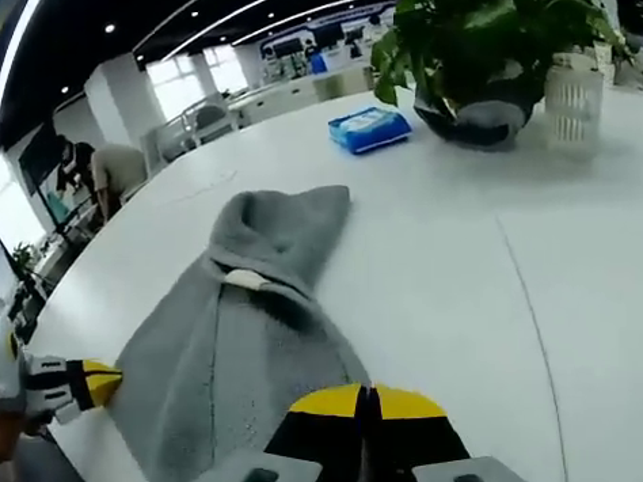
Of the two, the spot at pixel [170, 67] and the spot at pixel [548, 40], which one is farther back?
spot at pixel [170, 67]

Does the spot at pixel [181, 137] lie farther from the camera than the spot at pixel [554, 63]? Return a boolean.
True

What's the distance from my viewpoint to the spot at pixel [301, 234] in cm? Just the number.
27.8

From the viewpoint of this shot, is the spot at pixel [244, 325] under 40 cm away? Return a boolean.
True

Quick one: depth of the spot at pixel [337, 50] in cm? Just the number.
265.5

